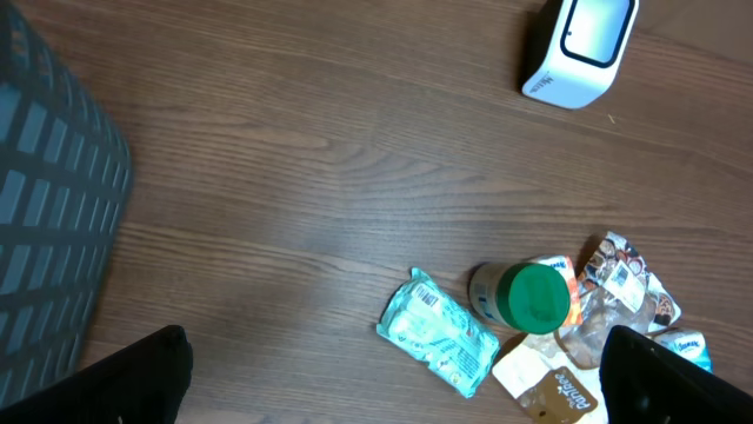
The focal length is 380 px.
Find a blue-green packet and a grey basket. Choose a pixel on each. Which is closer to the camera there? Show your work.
Blue-green packet: pixel (427, 324), depth ≈ 39.0 cm
Grey basket: pixel (66, 174), depth ≈ 24.8 cm
Depths: 24.8 < 39.0
Closer to the camera: grey basket
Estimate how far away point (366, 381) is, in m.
0.395
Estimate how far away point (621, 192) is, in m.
0.488
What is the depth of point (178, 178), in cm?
37.8
